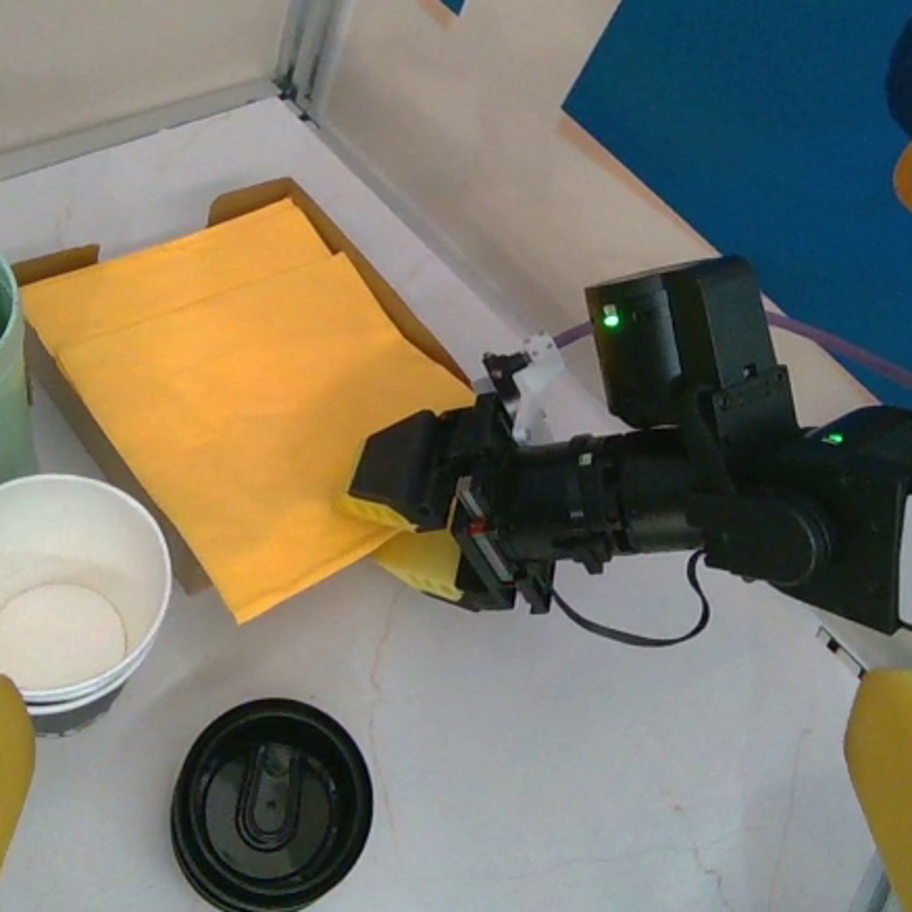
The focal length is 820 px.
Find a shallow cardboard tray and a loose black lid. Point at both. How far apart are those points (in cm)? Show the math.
Shallow cardboard tray: pixel (69, 263), depth: about 49.2 cm
Loose black lid: pixel (271, 804), depth: about 38.0 cm
Offset across the image: about 30.8 cm
Depth offset = 49.2 - 38.0 = 11.2 cm
Distance = sqrt(offset across the image^2 + depth offset^2) = sqrt(30.8^2 + 11.2^2) = 32.8 cm
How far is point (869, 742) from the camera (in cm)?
9.0
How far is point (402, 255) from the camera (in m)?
0.651
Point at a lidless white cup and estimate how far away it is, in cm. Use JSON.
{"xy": [44, 579], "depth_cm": 38.0}
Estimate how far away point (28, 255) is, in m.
0.537
